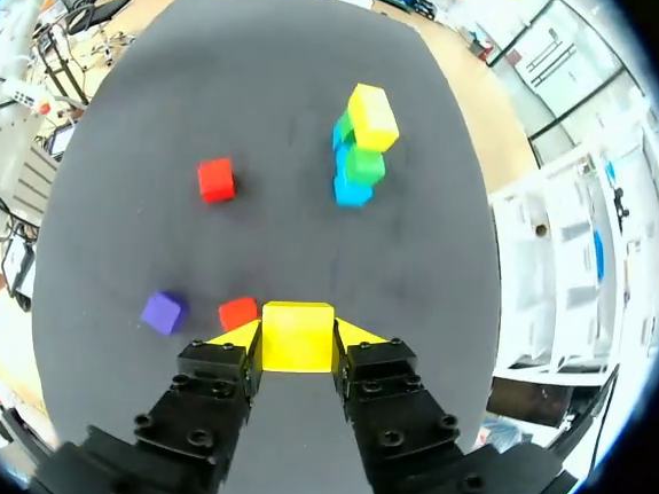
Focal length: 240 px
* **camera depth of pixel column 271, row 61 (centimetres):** 27.8
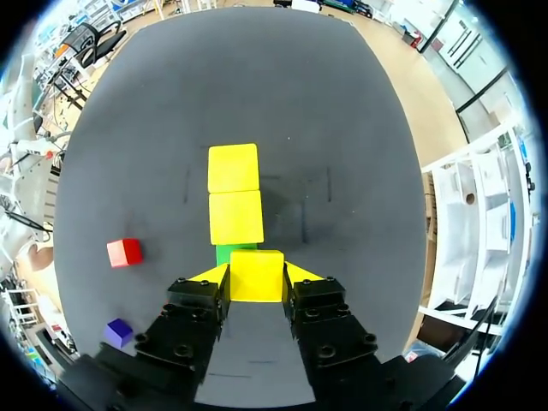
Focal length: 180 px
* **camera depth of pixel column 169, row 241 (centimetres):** 18.0
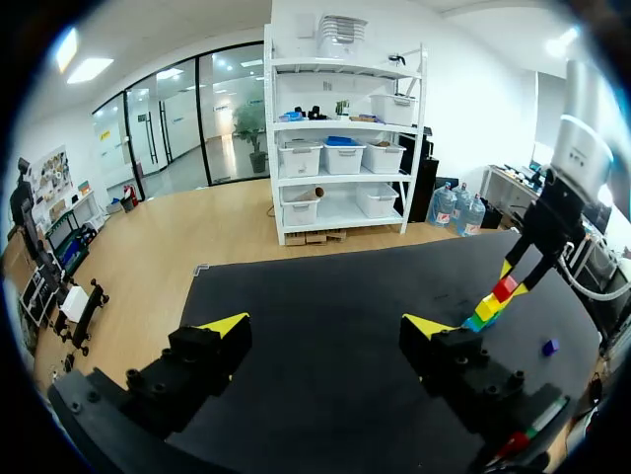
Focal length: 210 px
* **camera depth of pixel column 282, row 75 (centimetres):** 129.8
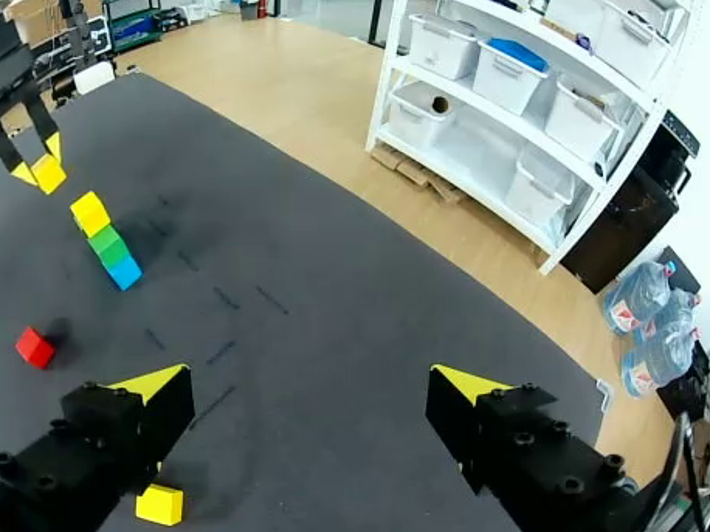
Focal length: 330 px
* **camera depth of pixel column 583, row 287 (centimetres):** 138.5
